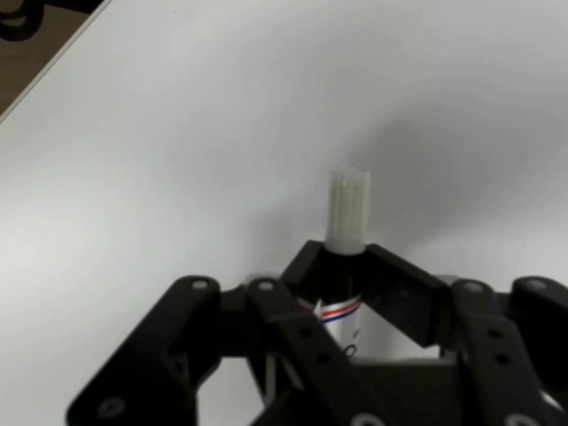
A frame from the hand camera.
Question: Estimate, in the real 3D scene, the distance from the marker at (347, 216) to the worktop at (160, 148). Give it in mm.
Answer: 86

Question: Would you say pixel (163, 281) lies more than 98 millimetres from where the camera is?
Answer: yep

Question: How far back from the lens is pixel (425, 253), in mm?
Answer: 198

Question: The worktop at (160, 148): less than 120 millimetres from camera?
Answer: nope

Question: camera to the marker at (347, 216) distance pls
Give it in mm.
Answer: 158

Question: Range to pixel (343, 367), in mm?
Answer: 86

